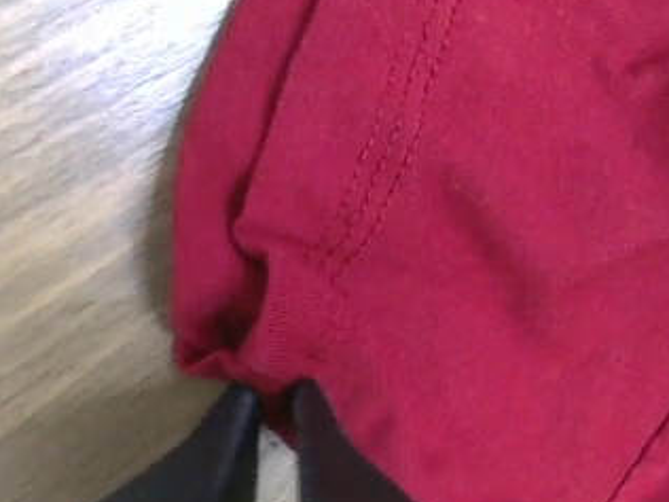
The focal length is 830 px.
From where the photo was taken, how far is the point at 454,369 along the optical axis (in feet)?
0.539

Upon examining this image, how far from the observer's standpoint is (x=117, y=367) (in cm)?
14.1

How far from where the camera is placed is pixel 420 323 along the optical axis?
6.29 inches

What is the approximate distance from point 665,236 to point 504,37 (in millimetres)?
52

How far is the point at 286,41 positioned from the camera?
14.3 cm

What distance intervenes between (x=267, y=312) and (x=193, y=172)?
0.026m

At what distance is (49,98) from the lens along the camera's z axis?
0.129 meters

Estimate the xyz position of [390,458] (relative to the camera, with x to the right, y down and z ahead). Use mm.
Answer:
(11, 40, 159)

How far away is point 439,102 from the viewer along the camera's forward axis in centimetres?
15.4

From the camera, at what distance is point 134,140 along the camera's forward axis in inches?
5.33

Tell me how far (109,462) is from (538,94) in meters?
0.106

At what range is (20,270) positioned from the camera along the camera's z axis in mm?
131

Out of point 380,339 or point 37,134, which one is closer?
point 37,134

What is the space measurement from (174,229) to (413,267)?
0.046 meters

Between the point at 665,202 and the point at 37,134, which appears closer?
the point at 37,134

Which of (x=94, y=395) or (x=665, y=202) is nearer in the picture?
(x=94, y=395)

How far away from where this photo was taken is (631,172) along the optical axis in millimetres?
168

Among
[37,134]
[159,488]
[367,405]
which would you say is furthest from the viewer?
[367,405]

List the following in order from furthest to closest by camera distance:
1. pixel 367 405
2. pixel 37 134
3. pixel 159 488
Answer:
pixel 367 405 > pixel 37 134 > pixel 159 488

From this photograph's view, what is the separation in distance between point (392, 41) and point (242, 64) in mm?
28

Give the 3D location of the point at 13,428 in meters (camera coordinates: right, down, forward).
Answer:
(-0.054, 0.030, 0.135)

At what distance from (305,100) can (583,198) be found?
0.197ft

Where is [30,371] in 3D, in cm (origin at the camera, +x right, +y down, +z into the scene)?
(-5.0, 2.0, 13.5)
